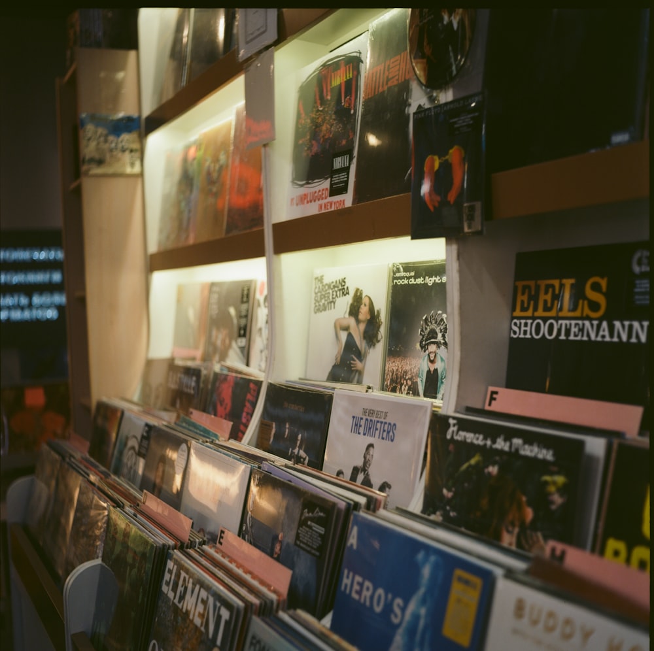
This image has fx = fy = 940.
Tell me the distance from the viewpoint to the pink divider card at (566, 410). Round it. 143 cm
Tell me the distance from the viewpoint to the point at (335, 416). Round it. 188 cm
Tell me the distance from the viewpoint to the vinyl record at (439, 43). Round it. 154 cm
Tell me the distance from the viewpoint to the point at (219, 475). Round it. 192 cm
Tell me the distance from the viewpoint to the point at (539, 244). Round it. 153 cm
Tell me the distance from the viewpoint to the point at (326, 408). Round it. 191 cm
